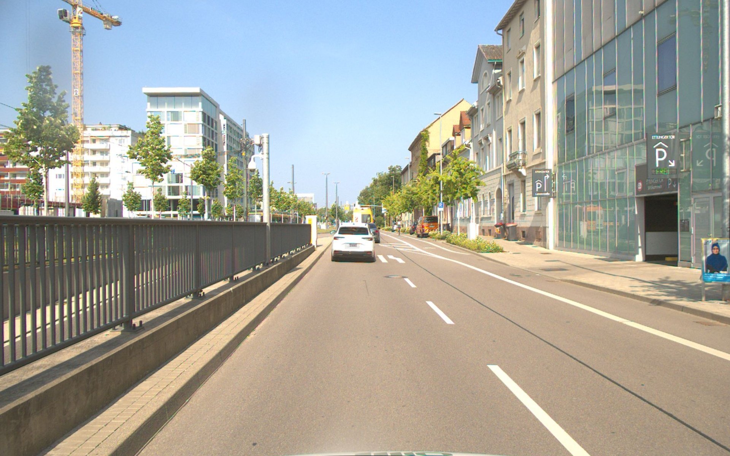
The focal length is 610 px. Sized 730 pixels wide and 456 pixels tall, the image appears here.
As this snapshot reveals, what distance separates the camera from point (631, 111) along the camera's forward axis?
25057 millimetres

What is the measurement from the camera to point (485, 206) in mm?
52462

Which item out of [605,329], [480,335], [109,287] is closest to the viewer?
[109,287]

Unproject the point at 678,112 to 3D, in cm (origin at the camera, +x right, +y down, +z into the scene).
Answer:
(1078, -375, 2153)

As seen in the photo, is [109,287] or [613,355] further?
[613,355]

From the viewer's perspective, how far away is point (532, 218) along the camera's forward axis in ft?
127

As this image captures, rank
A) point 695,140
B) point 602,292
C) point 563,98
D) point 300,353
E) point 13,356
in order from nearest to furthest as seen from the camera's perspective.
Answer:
point 13,356 < point 300,353 < point 602,292 < point 695,140 < point 563,98

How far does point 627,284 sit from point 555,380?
11.4 m

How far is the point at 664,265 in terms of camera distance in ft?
71.7

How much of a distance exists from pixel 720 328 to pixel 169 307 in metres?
8.65

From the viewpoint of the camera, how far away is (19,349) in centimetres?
378

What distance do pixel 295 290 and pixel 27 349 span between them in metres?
10.5

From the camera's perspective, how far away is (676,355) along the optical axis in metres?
7.81

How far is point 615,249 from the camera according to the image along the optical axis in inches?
1056

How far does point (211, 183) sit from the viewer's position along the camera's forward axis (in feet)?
122

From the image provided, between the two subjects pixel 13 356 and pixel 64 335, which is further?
pixel 64 335

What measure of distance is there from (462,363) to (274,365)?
2.14m

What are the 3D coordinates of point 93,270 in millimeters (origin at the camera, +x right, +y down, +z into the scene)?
(-2187, 350, 4840)

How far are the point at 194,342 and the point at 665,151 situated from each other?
1887 centimetres

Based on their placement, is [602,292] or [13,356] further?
[602,292]

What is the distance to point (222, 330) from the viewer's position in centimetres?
811

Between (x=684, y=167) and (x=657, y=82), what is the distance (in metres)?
3.75

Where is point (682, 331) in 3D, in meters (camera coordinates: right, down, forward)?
(4.95, 1.62, 9.76)
